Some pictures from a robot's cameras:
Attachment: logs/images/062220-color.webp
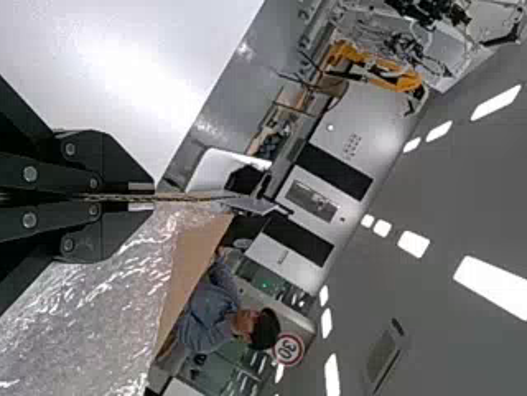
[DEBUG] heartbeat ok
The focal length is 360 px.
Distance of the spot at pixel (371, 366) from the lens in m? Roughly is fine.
4.2 m.
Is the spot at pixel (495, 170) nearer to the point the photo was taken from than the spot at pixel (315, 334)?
Yes.
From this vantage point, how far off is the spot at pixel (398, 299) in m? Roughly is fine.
4.6 m.
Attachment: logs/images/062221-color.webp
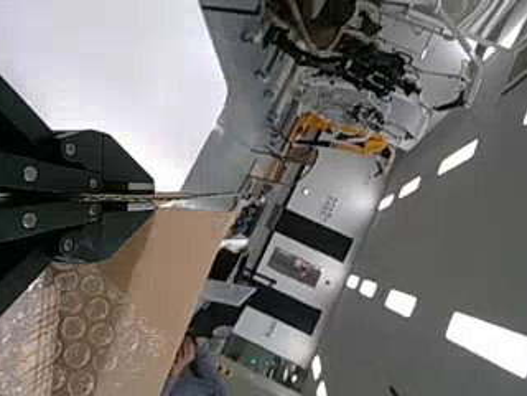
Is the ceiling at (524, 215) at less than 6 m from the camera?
Yes.
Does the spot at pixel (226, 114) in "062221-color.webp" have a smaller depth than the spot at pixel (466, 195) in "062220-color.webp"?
Yes.
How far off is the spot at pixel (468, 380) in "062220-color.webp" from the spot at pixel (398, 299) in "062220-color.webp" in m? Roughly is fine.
2.1 m.
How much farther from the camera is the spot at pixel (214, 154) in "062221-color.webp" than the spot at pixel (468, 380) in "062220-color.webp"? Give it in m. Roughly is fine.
0.7 m.
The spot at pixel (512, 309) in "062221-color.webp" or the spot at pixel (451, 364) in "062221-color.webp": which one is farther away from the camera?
The spot at pixel (451, 364) in "062221-color.webp".
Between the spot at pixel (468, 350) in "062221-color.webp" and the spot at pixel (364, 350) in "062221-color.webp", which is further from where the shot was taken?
The spot at pixel (364, 350) in "062221-color.webp".
